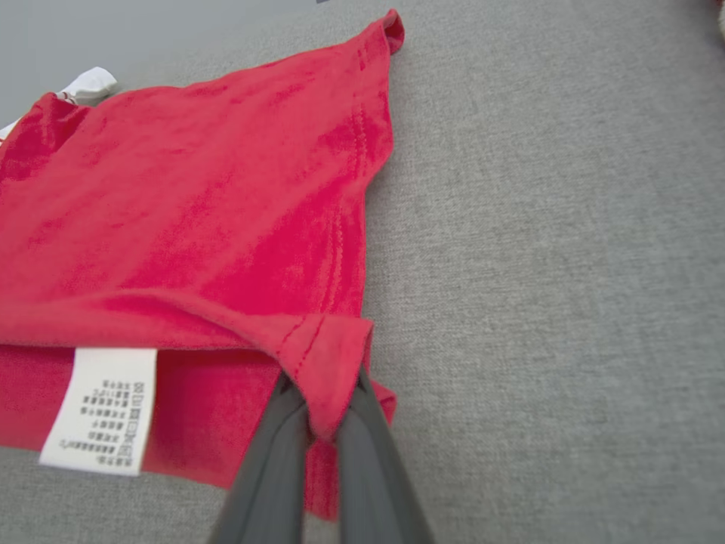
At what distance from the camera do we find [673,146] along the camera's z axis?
151 millimetres

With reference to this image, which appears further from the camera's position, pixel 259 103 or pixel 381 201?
pixel 259 103

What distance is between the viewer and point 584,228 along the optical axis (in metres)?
0.138

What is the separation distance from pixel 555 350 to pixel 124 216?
199 mm

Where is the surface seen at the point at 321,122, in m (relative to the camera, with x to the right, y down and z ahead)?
(-0.021, -0.073, 0.187)

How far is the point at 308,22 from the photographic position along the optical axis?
0.289 meters

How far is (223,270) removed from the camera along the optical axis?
14.5 cm

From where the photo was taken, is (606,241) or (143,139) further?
(143,139)

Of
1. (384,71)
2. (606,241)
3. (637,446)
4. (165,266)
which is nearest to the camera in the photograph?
(637,446)

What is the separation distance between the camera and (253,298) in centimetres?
13.8

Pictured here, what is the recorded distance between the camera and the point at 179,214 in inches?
6.80

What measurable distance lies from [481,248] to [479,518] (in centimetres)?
8.6

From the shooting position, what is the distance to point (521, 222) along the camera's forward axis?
5.67 inches

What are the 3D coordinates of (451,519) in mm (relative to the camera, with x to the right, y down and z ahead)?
(25, 70, 102)

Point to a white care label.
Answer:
[101,412]

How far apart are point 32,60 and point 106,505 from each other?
827 mm

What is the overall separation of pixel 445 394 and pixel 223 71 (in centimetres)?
26.6

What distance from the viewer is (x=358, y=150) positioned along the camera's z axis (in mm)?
170
